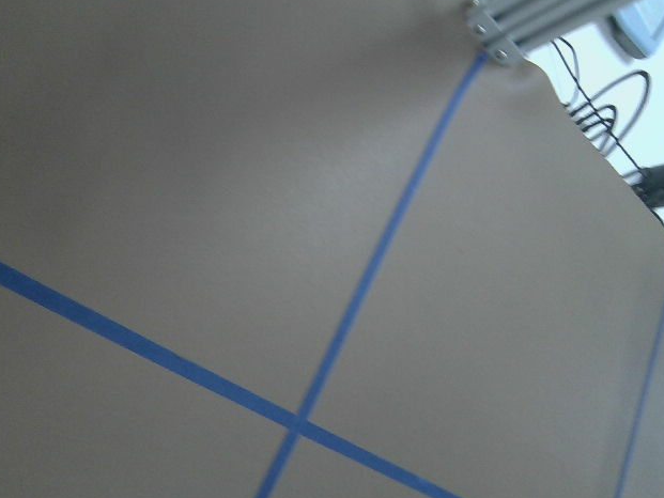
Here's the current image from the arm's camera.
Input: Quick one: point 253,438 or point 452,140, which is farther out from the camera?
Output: point 452,140
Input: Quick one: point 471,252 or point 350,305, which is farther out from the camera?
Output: point 471,252
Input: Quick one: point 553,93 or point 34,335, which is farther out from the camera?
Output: point 553,93
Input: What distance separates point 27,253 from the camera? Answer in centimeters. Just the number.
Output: 26.1
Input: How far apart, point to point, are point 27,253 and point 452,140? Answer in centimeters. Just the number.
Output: 32.9
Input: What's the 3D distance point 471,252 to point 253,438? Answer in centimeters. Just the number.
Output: 23.6
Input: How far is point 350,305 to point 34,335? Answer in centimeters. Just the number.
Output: 19.7
